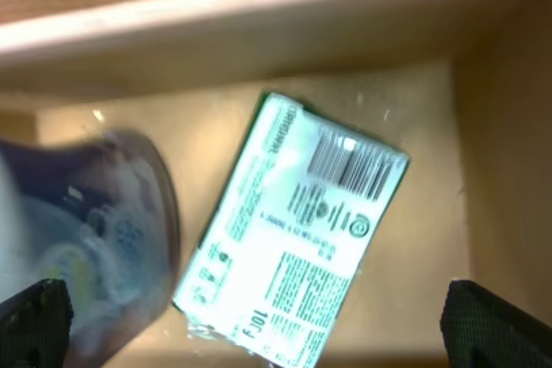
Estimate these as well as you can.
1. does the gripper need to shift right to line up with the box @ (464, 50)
yes
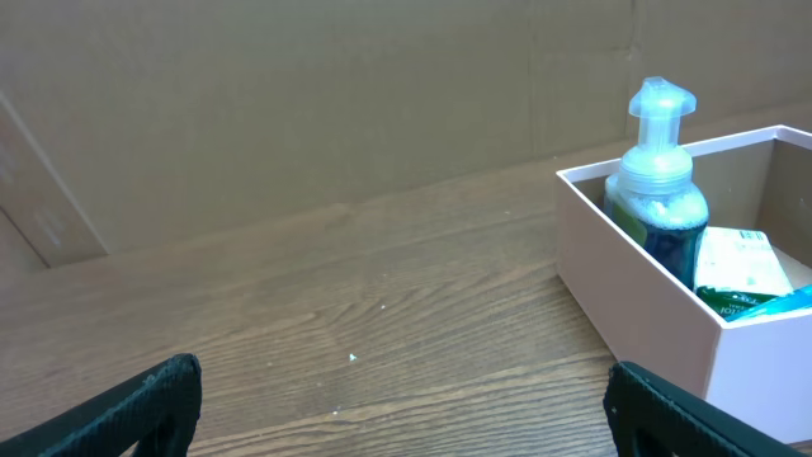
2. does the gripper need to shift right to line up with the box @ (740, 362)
yes
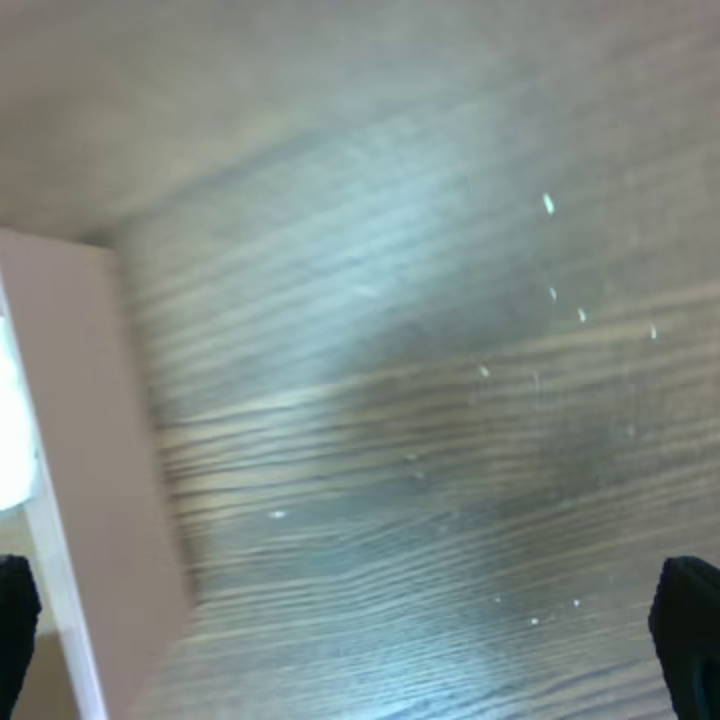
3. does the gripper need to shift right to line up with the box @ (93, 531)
no
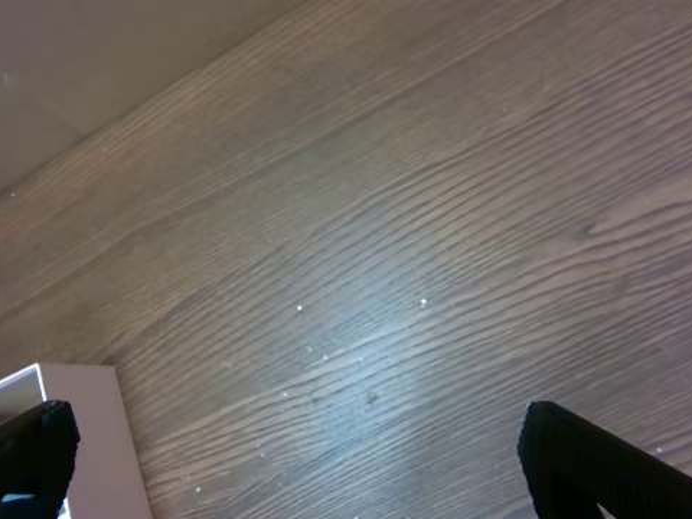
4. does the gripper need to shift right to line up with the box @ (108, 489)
no
